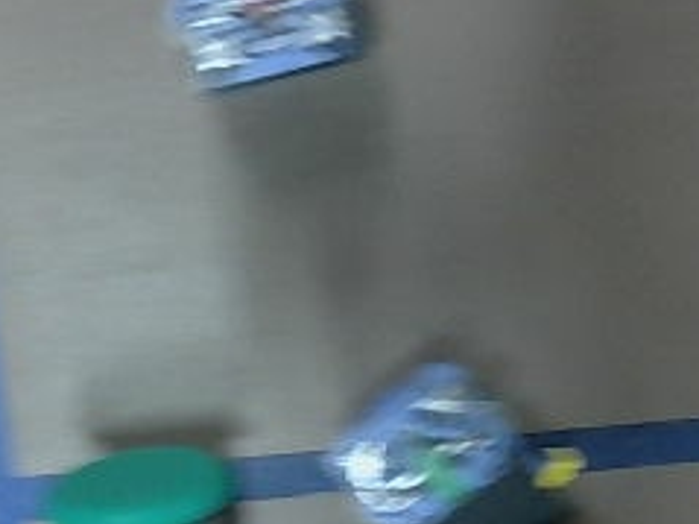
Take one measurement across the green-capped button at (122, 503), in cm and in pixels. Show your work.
Actual size ~ 3.7 cm
Opposite edges: (51, 521), (233, 476)
Size in the image = sqrt((233 - 51)**2 + (521 - 476)**2) = 187 px
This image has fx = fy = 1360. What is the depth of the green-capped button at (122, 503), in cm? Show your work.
Distance from the camera = focal length * actual size / size in the image = 1360 * 3.7 / 187 = 26.9 cm
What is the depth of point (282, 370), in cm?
30.2
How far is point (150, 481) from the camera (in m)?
0.28
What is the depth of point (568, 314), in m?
0.30
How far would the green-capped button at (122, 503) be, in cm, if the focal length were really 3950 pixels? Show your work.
Distance from the camera = focal length * actual size / size in the image = 3950 * 3.7 / 187 = 78.2 cm
